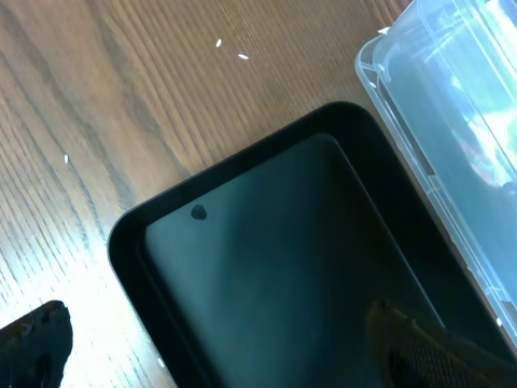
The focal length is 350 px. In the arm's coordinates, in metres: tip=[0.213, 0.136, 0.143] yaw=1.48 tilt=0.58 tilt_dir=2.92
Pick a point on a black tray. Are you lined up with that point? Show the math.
Black tray: at (259, 254)
Going straight down, the gripper lands at: (196, 267)
Offset right in the image ≈ 0.044 m
Offset up in the image ≈ 0.009 m
Image right, in the arm's axes = (cos(yaw), sin(yaw)) = (cos(1.48), sin(1.48)) = (0.091, 0.996)
Image up, in the arm's axes = (-sin(yaw), cos(yaw)) = (-0.996, 0.091)
Move = offset right · image right + offset up · image up = 0.044 · (0.091, 0.996) + 0.009 · (-0.996, 0.091) = (-0.005, 0.045) m
New position = tip + move = (0.213, 0.136) + (-0.005, 0.045) = (0.208, 0.181) m
Length of the move = √((-0.005)² + 0.045²) = 0.045 m
Lined up (within 0.02 m)? 0.045 ≥ 0.02, so no
